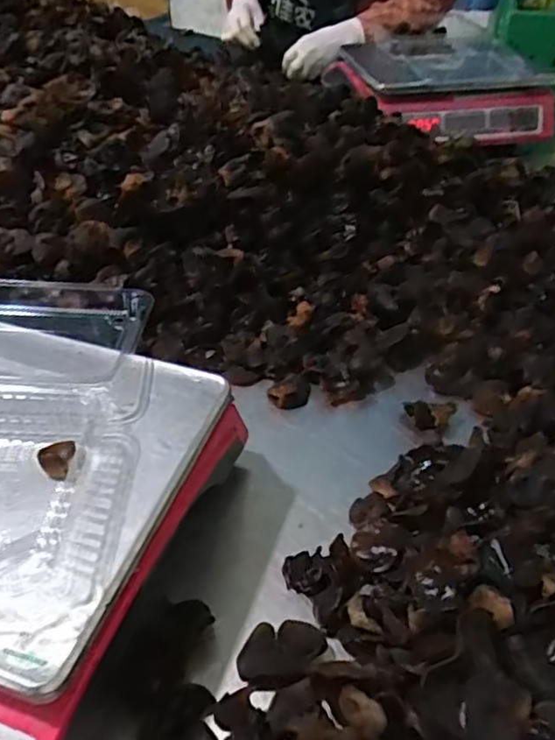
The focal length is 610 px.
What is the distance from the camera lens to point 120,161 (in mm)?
633

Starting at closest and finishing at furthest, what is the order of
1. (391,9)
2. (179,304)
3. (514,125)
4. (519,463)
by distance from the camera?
(519,463) < (179,304) < (514,125) < (391,9)

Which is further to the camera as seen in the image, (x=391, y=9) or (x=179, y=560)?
(x=391, y=9)

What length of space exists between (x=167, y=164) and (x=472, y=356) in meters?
0.36

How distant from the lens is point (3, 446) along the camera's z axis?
1.231 ft

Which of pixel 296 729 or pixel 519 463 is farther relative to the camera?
pixel 519 463

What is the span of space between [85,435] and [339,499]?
0.657ft

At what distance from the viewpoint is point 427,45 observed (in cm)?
97.9

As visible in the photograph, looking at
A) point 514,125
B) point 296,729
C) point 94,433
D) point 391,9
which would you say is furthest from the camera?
point 391,9

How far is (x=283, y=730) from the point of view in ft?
1.14

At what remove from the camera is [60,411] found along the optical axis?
39.6 cm

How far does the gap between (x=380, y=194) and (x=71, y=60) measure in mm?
411

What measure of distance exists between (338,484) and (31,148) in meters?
0.47

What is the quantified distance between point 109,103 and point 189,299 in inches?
9.74

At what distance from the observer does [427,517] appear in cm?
44.2

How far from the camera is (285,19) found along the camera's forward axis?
4.256ft

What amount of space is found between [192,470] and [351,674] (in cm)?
14.7

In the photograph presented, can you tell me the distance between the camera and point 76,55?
2.436ft

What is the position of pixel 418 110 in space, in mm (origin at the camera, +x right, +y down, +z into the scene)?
(213, -393, 926)

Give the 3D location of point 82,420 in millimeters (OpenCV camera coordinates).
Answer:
(-124, 32, 391)

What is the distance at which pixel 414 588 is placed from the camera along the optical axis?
39.3 centimetres

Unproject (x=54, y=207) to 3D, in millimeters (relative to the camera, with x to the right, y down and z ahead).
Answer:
(-224, -163, 618)

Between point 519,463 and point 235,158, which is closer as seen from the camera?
point 519,463
